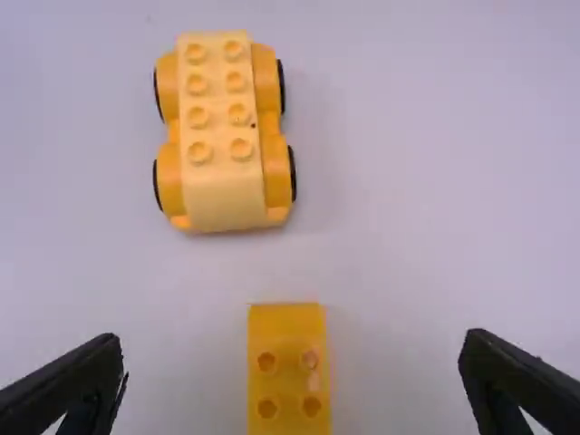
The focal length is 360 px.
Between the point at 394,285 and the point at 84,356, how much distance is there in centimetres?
13.1

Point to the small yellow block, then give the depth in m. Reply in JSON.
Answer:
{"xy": [288, 331], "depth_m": 0.136}

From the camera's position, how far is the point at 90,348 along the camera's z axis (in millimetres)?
82

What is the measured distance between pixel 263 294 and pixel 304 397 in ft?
0.17

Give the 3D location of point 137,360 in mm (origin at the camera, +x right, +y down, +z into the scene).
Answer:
(-67, 60, 153)

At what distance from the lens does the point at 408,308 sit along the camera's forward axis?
0.544ft

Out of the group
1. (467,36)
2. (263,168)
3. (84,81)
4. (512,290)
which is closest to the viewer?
(263,168)

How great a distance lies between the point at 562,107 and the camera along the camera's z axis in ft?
0.67

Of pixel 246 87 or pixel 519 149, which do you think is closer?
pixel 246 87

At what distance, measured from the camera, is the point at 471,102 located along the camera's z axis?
20.2 centimetres

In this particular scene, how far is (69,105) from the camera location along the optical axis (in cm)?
18.8

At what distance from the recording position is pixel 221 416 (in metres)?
0.15

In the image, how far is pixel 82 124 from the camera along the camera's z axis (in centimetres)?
18.6

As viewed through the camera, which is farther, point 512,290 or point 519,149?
point 519,149

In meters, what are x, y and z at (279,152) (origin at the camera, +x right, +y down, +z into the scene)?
(-0.005, -0.029, 0.149)

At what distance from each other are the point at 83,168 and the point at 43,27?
0.10 m

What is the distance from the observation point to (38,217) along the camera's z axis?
0.558 feet

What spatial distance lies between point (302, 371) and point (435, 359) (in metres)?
0.07
